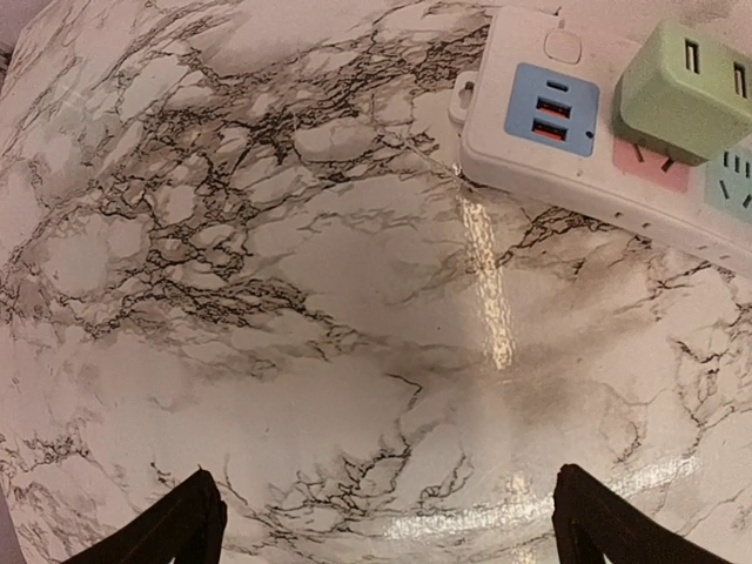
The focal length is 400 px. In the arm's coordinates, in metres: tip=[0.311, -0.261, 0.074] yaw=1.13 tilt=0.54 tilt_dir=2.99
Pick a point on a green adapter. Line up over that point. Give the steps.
Green adapter: pixel (683, 102)
Where the gripper would land: (414, 429)
Error right in the picture: about 0.085 m
Error up in the picture: about 0.101 m
Picture right, in the arm's axes = (cos(yaw), sin(yaw)) = (cos(1.13), sin(1.13)) = (0.427, 0.904)
Picture up, in the arm's axes = (-sin(yaw), cos(yaw)) = (-0.904, 0.427)
Move = error right * picture right + error up * picture up = 0.085 * (0.427, 0.904) + 0.101 * (-0.904, 0.427) = (-0.055, 0.120) m
Target = tip + move = (0.311, -0.261) + (-0.055, 0.120) = (0.256, -0.141) m
Length of the move = sqrt((-0.055)^2 + 0.120^2) = 0.132 m
Already lined up (within 0.02 m)? 0.132 >= 0.02, so no
